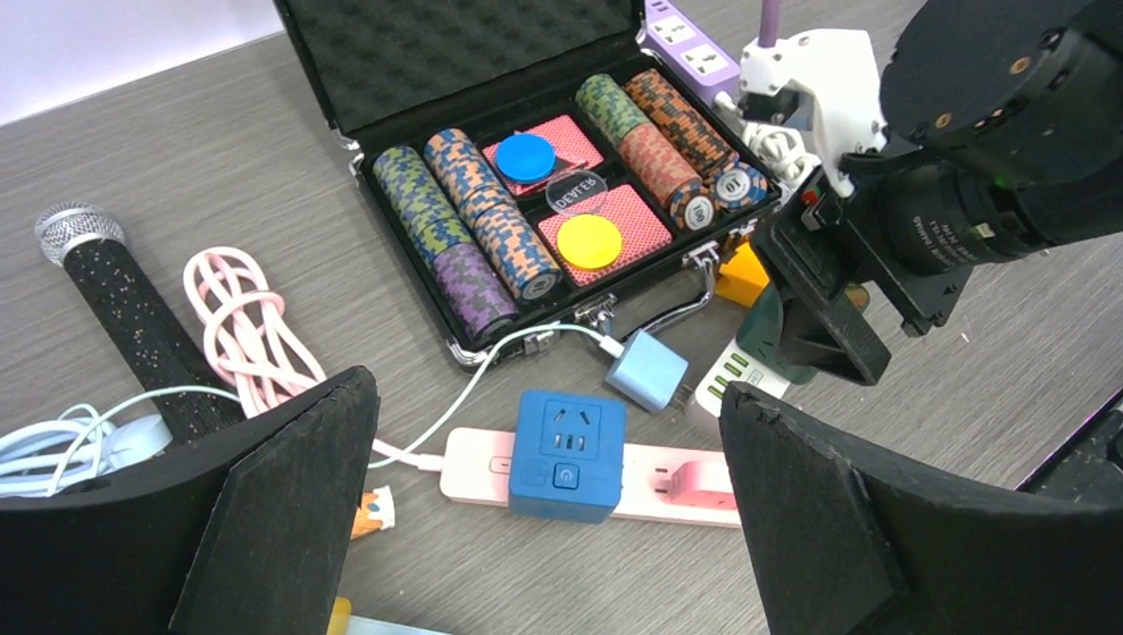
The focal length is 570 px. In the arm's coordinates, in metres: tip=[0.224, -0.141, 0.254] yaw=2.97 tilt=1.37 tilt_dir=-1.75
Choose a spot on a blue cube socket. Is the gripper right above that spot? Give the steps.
Blue cube socket: at (567, 457)
Where the gripper would land: (539, 511)
Gap right in the picture ≈ 0.014 m
Gap up in the picture ≈ 0.025 m
Picture right, in the arm's axes = (cos(yaw), sin(yaw)) = (cos(2.97), sin(2.97)) = (-0.985, 0.171)
Picture up, in the arm's axes = (-sin(yaw), cos(yaw)) = (-0.171, -0.985)
Move = gap right × picture right + gap up × picture up = 0.014 × (-0.985, 0.171) + 0.025 × (-0.171, -0.985) = (-0.018, -0.022) m
New position = tip + move = (0.224, -0.141) + (-0.018, -0.022) = (0.206, -0.163) m
Length of the move = √((-0.018)² + (-0.022)²) = 0.028 m
Lined up (within 0.02 m)? 0.028 ≥ 0.02, so no
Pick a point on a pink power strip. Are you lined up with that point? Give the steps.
Pink power strip: at (676, 479)
Where the gripper would land: (539, 511)
Gap right in the picture ≈ 0.080 m
Gap up in the picture ≈ 0.021 m
Picture right, in the arm's axes = (cos(yaw), sin(yaw)) = (cos(2.97), sin(2.97)) = (-0.985, 0.171)
Picture up, in the arm's axes = (-sin(yaw), cos(yaw)) = (-0.171, -0.985)
Move = gap right × picture right + gap up × picture up = 0.080 × (-0.985, 0.171) + 0.021 × (-0.171, -0.985) = (-0.082, -0.007) m
New position = tip + move = (0.224, -0.141) + (-0.082, -0.007) = (0.142, -0.148) m
Length of the move = √((-0.082)² + (-0.007)²) = 0.082 m
Lined up (within 0.02 m)? 0.082 ≥ 0.02, so no
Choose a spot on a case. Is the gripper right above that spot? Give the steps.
Case: at (477, 66)
Where the gripper would land: (539, 511)
Gap right in the picture ≈ -0.059 m
Gap up in the picture ≈ 0.364 m
Picture right, in the arm's axes = (cos(yaw), sin(yaw)) = (cos(2.97), sin(2.97)) = (-0.985, 0.171)
Picture up, in the arm's axes = (-sin(yaw), cos(yaw)) = (-0.171, -0.985)
Move = gap right × picture right + gap up × picture up = -0.059 × (-0.985, 0.171) + 0.364 × (-0.171, -0.985) = (-0.004, -0.369) m
New position = tip + move = (0.224, -0.141) + (-0.004, -0.369) = (0.220, -0.510) m
Length of the move = √((-0.004)² + (-0.369)²) = 0.369 m
Lined up (within 0.02 m)? 0.369 ≥ 0.02, so no
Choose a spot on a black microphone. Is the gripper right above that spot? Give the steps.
Black microphone: at (80, 234)
Where the gripper would land: (539, 511)
Gap right in the picture ≈ -0.328 m
Gap up in the picture ≈ 0.189 m
Picture right, in the arm's axes = (cos(yaw), sin(yaw)) = (cos(2.97), sin(2.97)) = (-0.985, 0.171)
Picture up, in the arm's axes = (-sin(yaw), cos(yaw)) = (-0.171, -0.985)
Move = gap right × picture right + gap up × picture up = -0.328 × (-0.985, 0.171) + 0.189 × (-0.171, -0.985) = (0.291, -0.242) m
New position = tip + move = (0.224, -0.141) + (0.291, -0.242) = (0.515, -0.383) m
Length of the move = √(0.291² + (-0.242)²) = 0.378 m
Lined up (within 0.02 m)? 0.378 ≥ 0.02, so no
